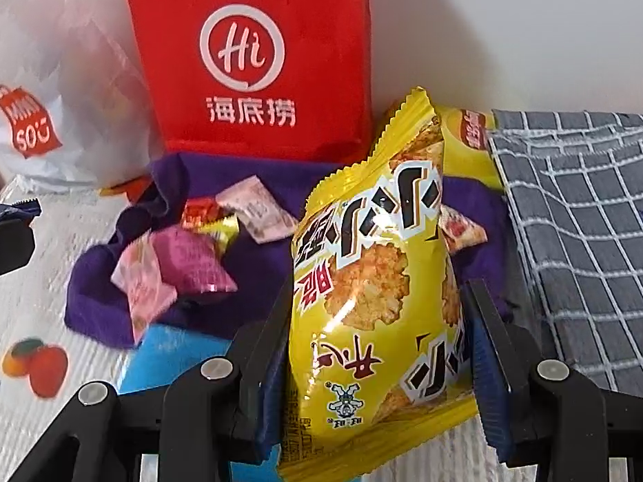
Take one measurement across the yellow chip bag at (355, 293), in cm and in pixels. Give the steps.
Physical span ≈ 3.6 cm
Endpoints: (293, 301), (455, 281)
Apparent span = sqrt((455 - 293)^2 + (301 - 281)^2) = 163 px
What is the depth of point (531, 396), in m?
0.071
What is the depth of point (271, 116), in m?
0.389
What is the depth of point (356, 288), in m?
0.082
